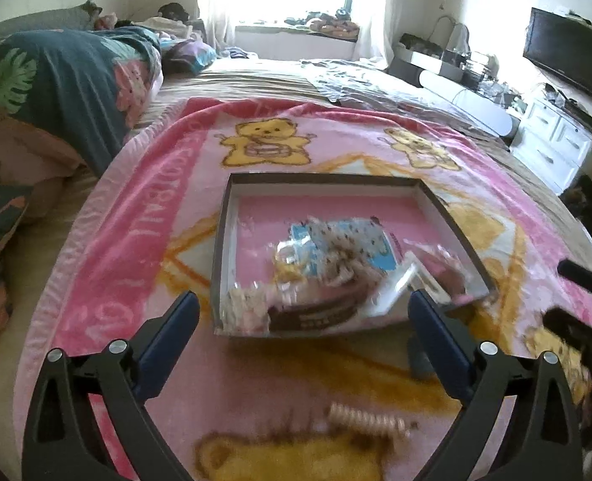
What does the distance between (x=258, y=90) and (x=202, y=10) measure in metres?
1.954

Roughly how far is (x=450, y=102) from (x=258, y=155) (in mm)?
2011

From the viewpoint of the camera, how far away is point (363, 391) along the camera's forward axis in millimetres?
192

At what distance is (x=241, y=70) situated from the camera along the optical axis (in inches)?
39.97

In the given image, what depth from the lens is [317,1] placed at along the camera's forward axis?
77.13 inches

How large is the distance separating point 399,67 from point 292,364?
2954 millimetres

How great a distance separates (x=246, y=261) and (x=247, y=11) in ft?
9.679

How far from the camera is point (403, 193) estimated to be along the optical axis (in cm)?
39.5

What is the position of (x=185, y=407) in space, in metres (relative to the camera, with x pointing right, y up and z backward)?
(-0.091, -0.140, -0.168)

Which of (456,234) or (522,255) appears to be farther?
(522,255)

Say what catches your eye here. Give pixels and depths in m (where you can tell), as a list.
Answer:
- television (567,52)
- white card (399,287): 0.232 m
- pink blanket (142,223): 0.309 m

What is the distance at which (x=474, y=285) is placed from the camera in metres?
0.268

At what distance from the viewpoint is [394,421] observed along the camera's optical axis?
0.513 feet

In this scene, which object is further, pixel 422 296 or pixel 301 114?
pixel 301 114

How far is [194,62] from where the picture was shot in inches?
35.61

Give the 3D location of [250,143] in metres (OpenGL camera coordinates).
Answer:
(-0.090, 0.190, -0.478)

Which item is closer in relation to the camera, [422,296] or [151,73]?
[422,296]

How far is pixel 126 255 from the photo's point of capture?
0.885 ft
